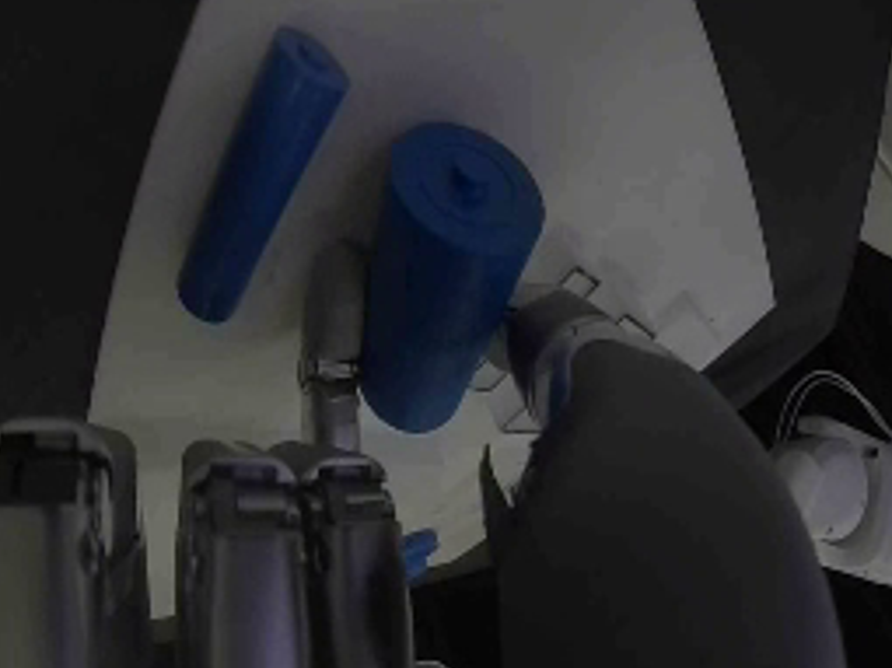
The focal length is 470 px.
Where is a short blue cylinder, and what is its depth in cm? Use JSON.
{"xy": [299, 89], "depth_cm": 6.6}
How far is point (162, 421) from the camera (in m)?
0.134
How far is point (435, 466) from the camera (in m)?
0.241
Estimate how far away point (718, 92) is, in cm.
11.5
